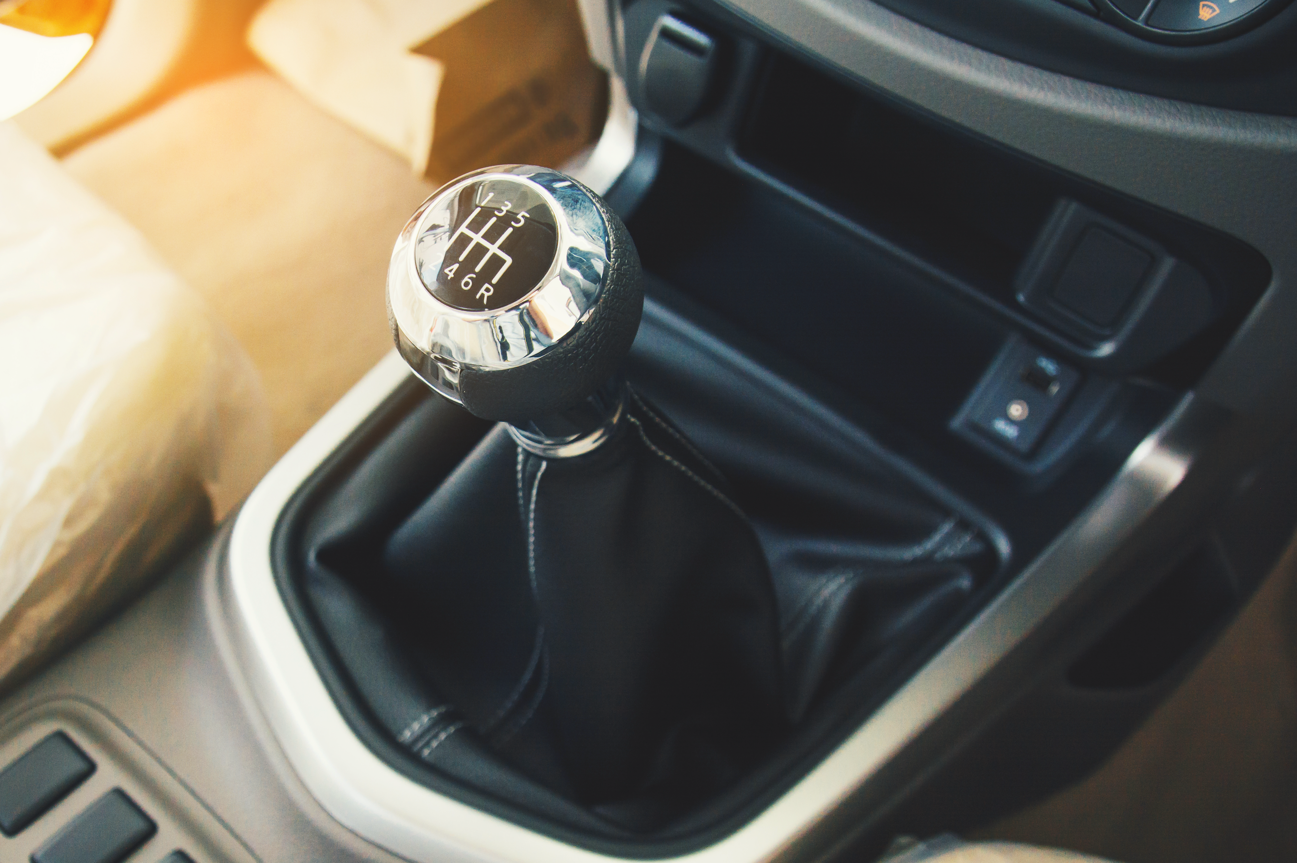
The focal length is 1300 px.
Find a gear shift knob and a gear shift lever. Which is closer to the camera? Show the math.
Gear shift knob: at (518, 297), depth ~ 25.4 cm
Gear shift lever: at (577, 513), depth ~ 31.4 cm
Compare the depths: 25.4 < 31.4
Answer: gear shift knob
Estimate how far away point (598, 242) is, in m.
0.264
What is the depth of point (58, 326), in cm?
42.7
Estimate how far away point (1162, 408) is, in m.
0.374
